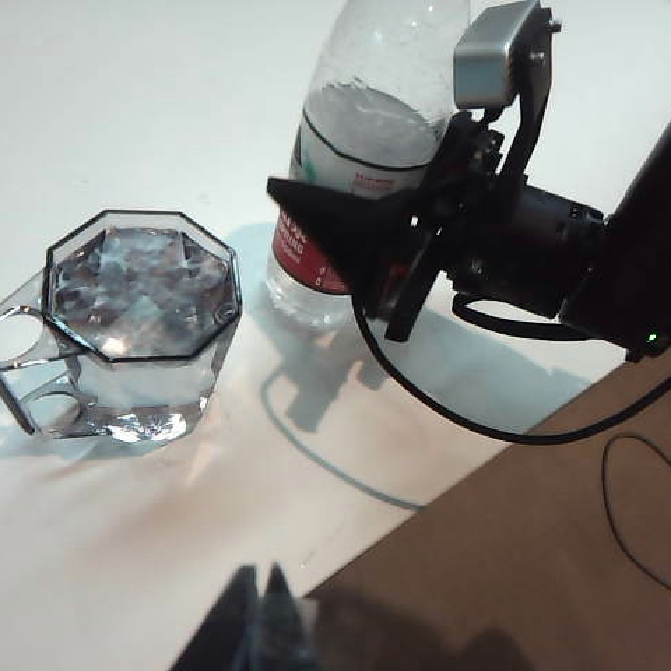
Query: left or right of the jaws: the bottle
Result: right
Query: How far is the bottle in front of your fingers, counting only the gripper's forward direction?
Result: about 0.224 m
